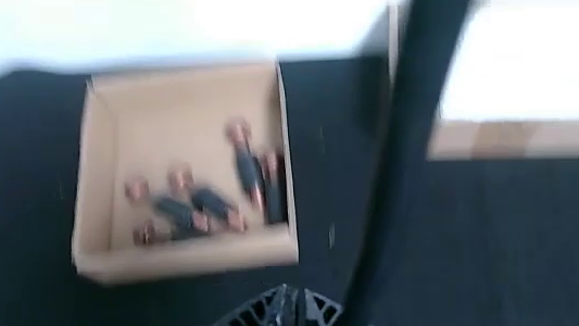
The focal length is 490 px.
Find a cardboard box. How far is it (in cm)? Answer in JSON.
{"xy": [149, 122], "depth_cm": 44.2}
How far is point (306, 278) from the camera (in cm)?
37.2
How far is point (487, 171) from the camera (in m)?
0.392
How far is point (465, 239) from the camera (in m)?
0.371
